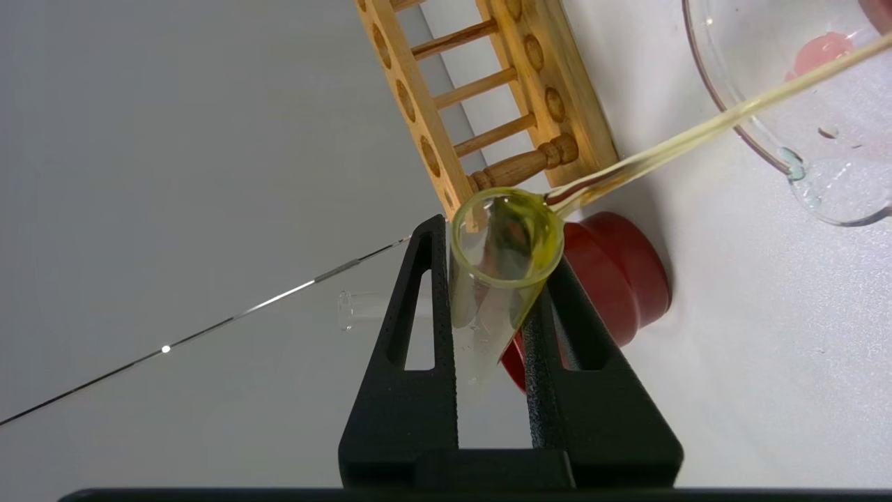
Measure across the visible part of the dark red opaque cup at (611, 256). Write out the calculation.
True size: about 6.7 cm
Edges: (589, 216), (649, 323)
Apparent size = sqrt((649 - 589)^2 + (323 - 216)^2) = 123 px
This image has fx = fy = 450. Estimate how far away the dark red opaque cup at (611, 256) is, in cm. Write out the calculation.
Distance = focal length * true size / apparent size = 450 * 6.7 / 123 = 24.5 cm
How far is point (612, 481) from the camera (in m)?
0.066
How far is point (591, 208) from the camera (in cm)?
28.2
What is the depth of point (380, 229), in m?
0.432
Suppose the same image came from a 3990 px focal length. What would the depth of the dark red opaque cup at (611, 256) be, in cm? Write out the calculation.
Distance = focal length * true size / apparent size = 3990 * 6.7 / 123 = 217.3 cm
